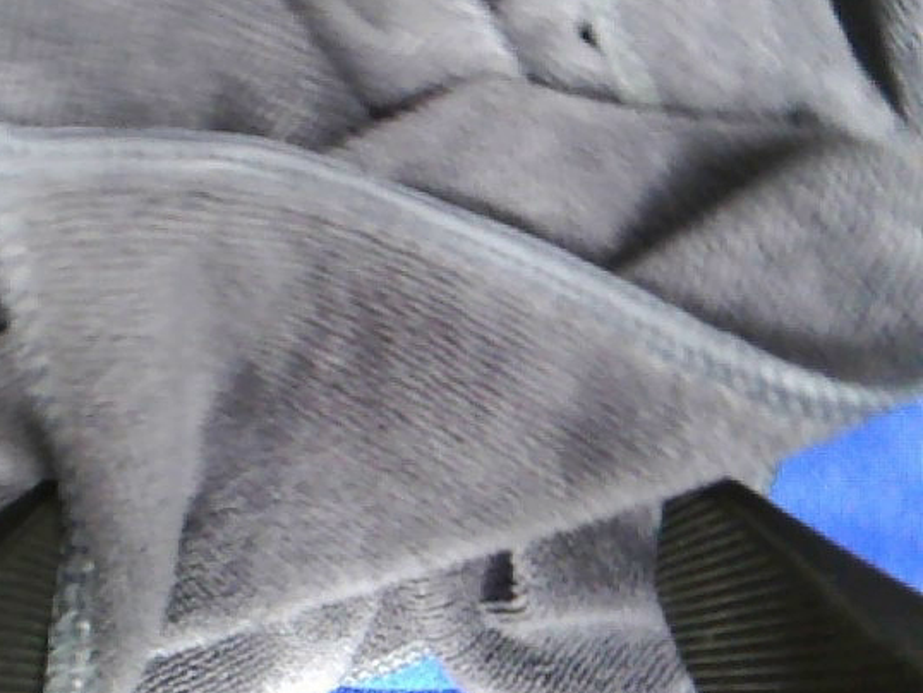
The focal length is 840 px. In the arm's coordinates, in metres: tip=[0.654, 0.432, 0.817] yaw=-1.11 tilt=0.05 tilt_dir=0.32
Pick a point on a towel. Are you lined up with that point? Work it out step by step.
Towel: at (340, 366)
Going straight down, the gripper lands at: (369, 533)
Gap right in the image ~ -0.005 m
Gap up in the image ~ 0.028 m
Image right, in the arm's axes = (cos(yaw), sin(yaw)) = (cos(-1.11), sin(-1.11)) = (0.445, -0.896)
Image up, in the arm's axes = (-sin(yaw), cos(yaw)) = (0.896, 0.445)
Move = gap right * image right + gap up * image up = -0.005 * (0.445, -0.896) + 0.028 * (0.896, 0.445) = (0.023, 0.017) m
New position = tip + move = (0.654, 0.432) + (0.023, 0.017) = (0.677, 0.449) m
Length of the move = sqrt(0.023**2 + 0.017**2) = 0.029 m
Lined up (within 0.02 m)? 0.029 >= 0.02, so no
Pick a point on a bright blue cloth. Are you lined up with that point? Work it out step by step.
Bright blue cloth: at (855, 484)
Going straight down, the gripper lands at: (369, 533)
Gap right in the image ~ 0.085 m
Gap up in the image ~ -0.004 m
Image right, in the arm's axes = (cos(yaw), sin(yaw)) = (cos(-1.11), sin(-1.11)) = (0.445, -0.896)
Image up, in the arm's axes = (-sin(yaw), cos(yaw)) = (0.896, 0.445)
Move = gap right * image right + gap up * image up = 0.085 * (0.445, -0.896) + (-0.004) * (0.896, 0.445) = (0.034, -0.078) m
New position = tip + move = (0.654, 0.432) + (0.034, -0.078) = (0.688, 0.354) m
Length of the move = sqrt(0.034**2 + (-0.078)**2) = 0.085 m
Lined up (within 0.02 m)? 0.085 >= 0.02, so no
